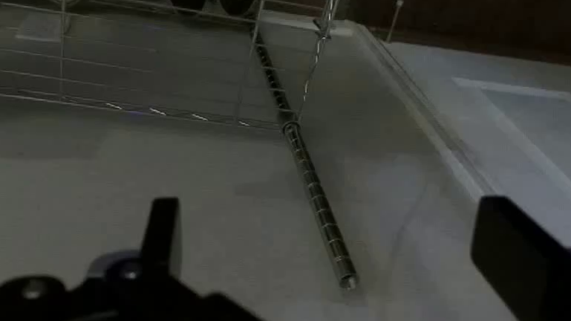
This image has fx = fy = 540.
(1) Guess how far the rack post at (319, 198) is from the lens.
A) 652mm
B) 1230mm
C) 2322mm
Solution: A
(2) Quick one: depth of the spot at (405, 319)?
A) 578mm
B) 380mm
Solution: A
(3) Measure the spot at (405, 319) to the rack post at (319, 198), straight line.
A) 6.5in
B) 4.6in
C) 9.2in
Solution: A
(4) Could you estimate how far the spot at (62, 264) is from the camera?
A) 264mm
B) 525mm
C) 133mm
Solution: B
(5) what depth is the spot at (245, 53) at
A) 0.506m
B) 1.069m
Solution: B
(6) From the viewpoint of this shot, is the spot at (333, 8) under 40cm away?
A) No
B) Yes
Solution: A
